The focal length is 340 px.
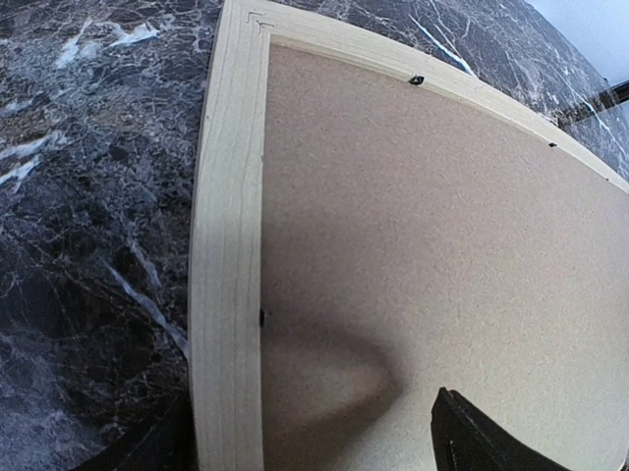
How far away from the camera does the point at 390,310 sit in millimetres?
121

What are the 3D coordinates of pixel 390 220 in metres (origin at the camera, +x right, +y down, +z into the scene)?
(0.033, -0.007, 0.129)

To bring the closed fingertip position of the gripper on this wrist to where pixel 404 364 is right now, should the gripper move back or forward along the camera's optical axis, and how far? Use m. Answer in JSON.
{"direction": "forward", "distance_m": 0.026}

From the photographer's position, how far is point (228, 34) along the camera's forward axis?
11.9 cm

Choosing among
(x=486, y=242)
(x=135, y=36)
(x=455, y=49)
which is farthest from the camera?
(x=455, y=49)

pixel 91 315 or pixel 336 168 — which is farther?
pixel 336 168

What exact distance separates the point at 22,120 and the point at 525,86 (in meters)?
0.325

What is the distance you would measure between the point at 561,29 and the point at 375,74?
1.450 ft

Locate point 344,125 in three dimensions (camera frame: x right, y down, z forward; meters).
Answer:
(0.016, -0.045, 0.131)

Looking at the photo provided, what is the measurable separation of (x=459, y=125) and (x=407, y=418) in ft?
0.467

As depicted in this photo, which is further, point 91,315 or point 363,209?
point 363,209

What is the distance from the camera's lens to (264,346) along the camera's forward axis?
0.102 meters

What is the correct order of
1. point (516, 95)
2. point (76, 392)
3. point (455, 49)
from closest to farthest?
point (76, 392) < point (455, 49) < point (516, 95)

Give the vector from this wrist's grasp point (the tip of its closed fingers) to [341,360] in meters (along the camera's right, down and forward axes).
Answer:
(0.010, -0.011, 0.018)

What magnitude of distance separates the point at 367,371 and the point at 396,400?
19 mm

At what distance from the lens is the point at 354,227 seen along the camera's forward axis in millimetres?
122

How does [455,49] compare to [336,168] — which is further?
[455,49]

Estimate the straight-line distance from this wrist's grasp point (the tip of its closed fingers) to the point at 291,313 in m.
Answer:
0.034

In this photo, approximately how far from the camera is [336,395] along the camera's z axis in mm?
107

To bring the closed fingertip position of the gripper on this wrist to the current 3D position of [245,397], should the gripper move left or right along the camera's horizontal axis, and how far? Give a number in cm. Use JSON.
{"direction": "left", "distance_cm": 2.1}

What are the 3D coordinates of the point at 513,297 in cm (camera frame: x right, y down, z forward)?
(10.5, 3.1, 14.7)

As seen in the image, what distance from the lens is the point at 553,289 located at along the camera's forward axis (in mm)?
163

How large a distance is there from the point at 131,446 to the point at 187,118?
4.13 inches

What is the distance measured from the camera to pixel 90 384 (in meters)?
0.085

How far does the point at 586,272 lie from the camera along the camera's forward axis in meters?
0.185

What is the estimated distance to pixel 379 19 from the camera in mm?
162

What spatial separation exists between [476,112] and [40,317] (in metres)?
0.222
